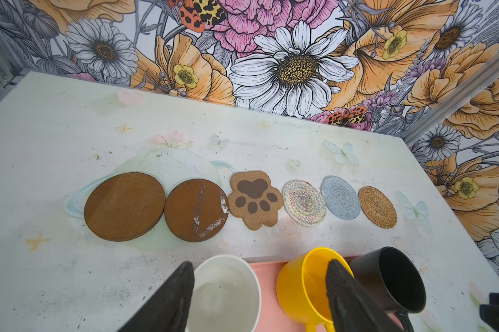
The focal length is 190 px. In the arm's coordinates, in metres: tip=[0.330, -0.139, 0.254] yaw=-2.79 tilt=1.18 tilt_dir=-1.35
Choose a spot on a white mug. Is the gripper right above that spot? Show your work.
White mug: pixel (225, 297)
Spot straight below the gripper: (208, 314)
Error right in the picture: about 0.021 m
Error up in the picture: about 0.019 m
Picture right, in the arm's axes = (cos(yaw), sin(yaw)) = (cos(-2.79), sin(-2.79)) = (-0.939, -0.344)
Picture up, in the arm's axes = (-sin(yaw), cos(yaw)) = (0.344, -0.939)
Move = error right * picture right + error up * picture up = 0.021 * (-0.939, -0.344) + 0.019 * (0.344, -0.939) = (-0.013, -0.025) m
Goal = tip + move = (0.330, -0.139) + (-0.013, -0.025) = (0.317, -0.164) m
Length of the move = sqrt((-0.013)^2 + (-0.025)^2) = 0.028 m
Lined up (within 0.02 m)? 0.028 >= 0.02, so no
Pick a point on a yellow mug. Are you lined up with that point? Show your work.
Yellow mug: pixel (302, 288)
Spot straight below the gripper: (208, 314)
Error right in the picture: about 0.098 m
Error up in the picture: about 0.018 m
Picture right, in the arm's axes = (cos(yaw), sin(yaw)) = (cos(-2.79), sin(-2.79)) = (-0.939, -0.344)
Picture up, in the arm's axes = (-sin(yaw), cos(yaw)) = (0.344, -0.939)
Move = error right * picture right + error up * picture up = 0.098 * (-0.939, -0.344) + 0.018 * (0.344, -0.939) = (-0.086, -0.051) m
Goal = tip + move = (0.330, -0.139) + (-0.086, -0.051) = (0.244, -0.190) m
Length of the move = sqrt((-0.086)^2 + (-0.051)^2) = 0.100 m
Lined up (within 0.02 m)? 0.100 >= 0.02, so no
